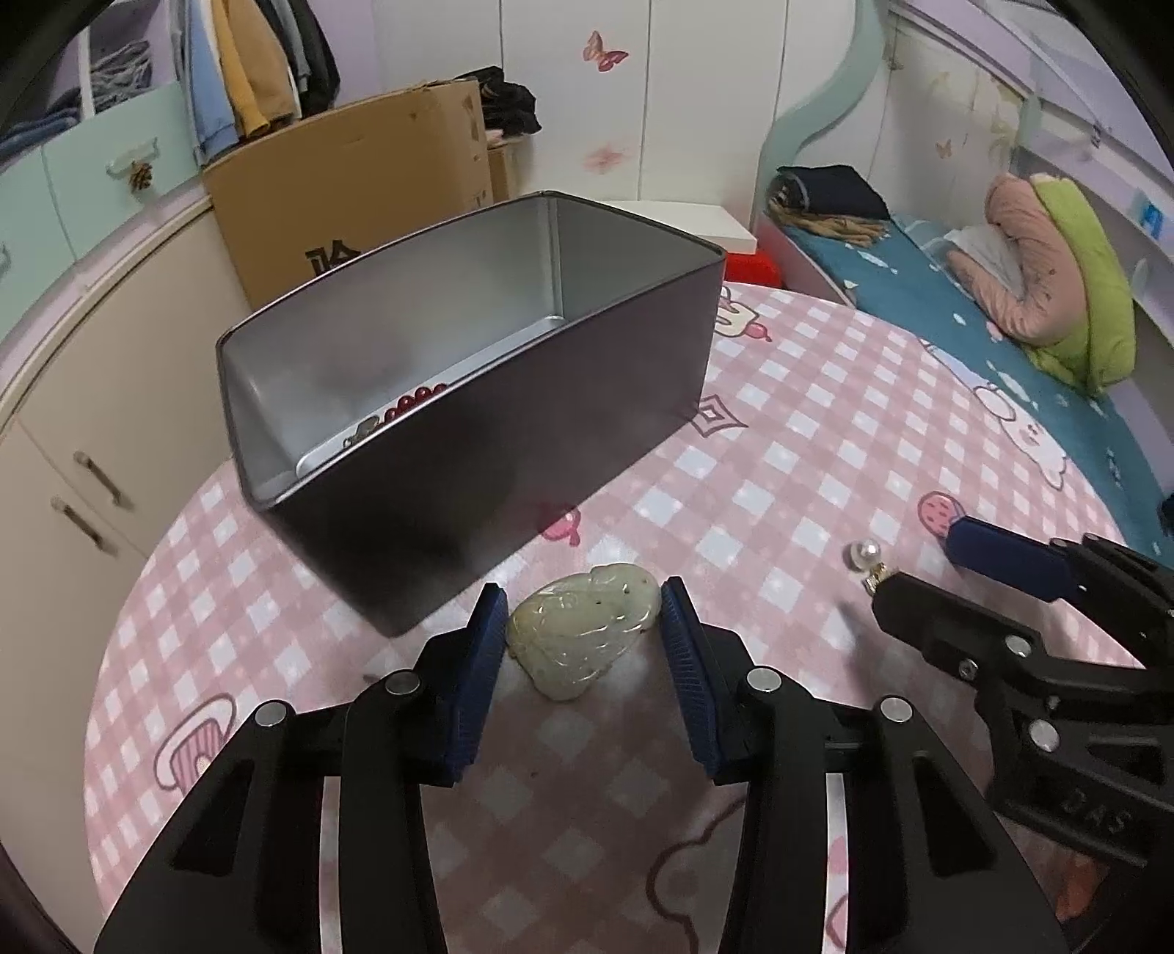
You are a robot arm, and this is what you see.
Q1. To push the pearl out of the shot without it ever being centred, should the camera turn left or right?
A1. left

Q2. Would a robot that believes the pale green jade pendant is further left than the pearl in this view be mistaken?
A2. no

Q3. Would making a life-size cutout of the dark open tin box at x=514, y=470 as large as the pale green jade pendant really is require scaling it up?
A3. no

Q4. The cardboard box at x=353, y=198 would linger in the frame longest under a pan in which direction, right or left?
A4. left

